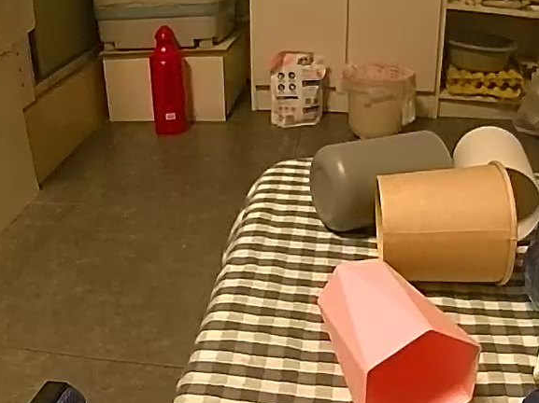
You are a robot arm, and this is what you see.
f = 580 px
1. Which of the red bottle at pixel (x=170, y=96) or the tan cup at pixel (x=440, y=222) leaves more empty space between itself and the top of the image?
The tan cup
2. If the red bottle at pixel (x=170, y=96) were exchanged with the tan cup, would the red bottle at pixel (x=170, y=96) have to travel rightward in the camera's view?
Yes
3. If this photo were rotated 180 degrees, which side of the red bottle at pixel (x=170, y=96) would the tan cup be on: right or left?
Left
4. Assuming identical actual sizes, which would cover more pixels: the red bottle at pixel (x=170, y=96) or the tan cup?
The tan cup
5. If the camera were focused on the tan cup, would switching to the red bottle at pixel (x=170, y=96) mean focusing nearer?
No
